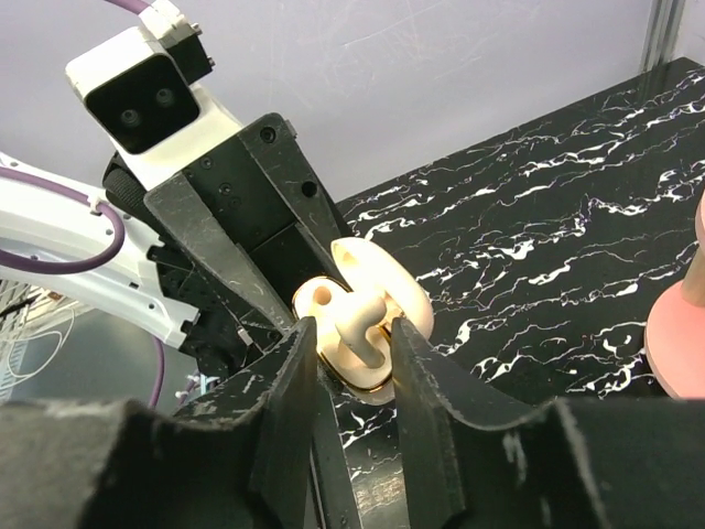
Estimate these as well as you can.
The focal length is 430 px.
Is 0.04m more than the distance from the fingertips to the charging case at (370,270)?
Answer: Yes.
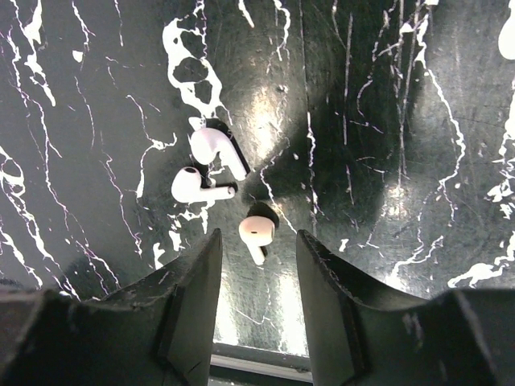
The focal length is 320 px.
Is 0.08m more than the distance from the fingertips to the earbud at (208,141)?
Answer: Yes.
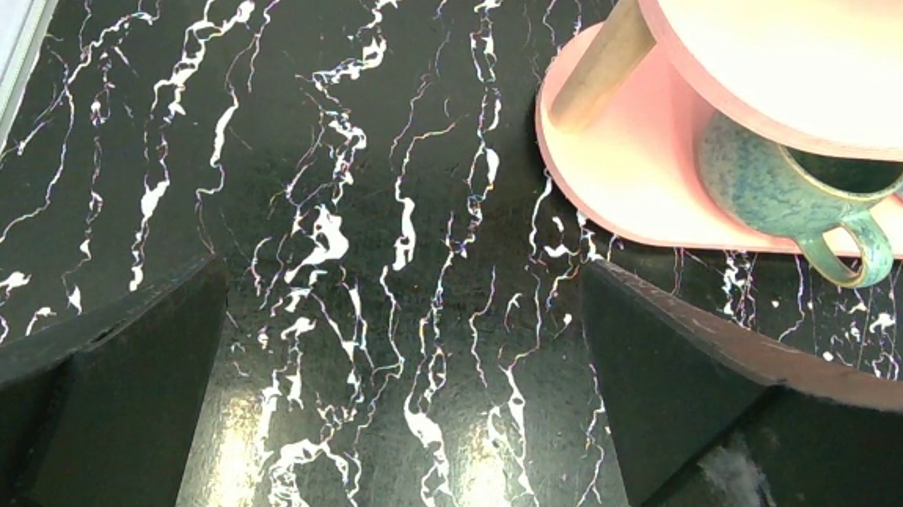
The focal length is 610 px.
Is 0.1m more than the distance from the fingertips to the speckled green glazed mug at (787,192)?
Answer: No.
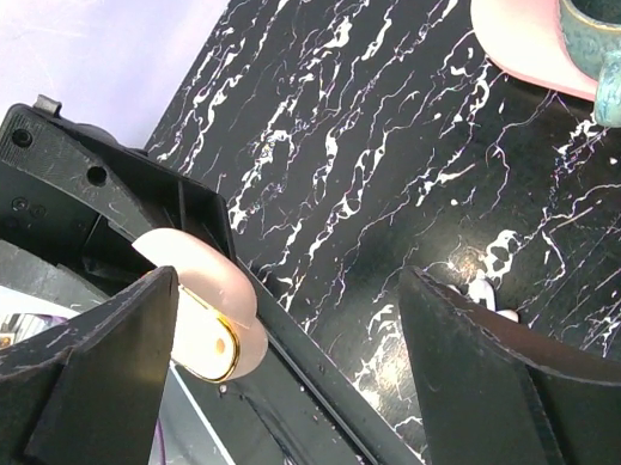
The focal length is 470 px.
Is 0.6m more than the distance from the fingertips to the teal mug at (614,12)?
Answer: Yes.
